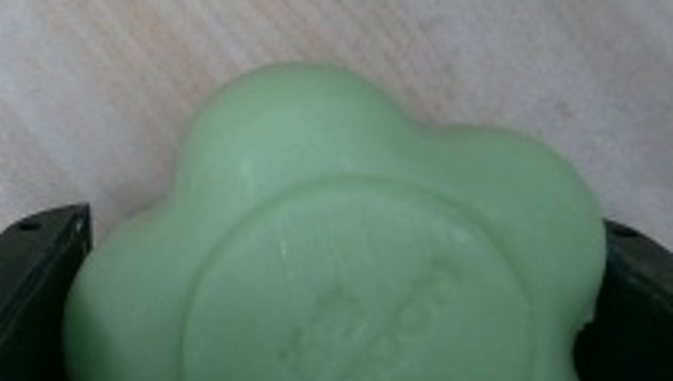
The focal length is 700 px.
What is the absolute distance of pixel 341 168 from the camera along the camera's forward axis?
7.0 centimetres

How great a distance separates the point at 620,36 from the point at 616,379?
0.058 meters

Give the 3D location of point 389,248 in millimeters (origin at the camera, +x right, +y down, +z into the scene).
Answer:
(5, 6, 69)

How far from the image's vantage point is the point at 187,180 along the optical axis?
0.073 meters

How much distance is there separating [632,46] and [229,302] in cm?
8.2

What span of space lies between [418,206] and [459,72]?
0.049m

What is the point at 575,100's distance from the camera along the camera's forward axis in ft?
0.379

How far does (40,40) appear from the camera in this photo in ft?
0.345

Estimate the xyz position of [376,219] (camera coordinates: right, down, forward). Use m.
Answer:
(0.004, 0.003, 0.069)

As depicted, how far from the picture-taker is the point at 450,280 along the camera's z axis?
0.070m

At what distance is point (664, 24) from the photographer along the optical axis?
117 millimetres

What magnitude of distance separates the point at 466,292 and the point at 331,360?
1.5 cm

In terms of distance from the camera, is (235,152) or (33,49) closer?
(235,152)

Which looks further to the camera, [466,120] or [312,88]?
[466,120]

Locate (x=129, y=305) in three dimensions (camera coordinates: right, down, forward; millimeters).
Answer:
(-22, 12, 70)

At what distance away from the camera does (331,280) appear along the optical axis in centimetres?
6.8

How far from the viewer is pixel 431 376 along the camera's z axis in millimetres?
70

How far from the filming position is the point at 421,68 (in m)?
0.112

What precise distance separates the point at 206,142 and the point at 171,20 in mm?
42

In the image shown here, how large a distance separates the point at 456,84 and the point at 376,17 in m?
0.016

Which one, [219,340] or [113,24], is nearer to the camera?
[219,340]
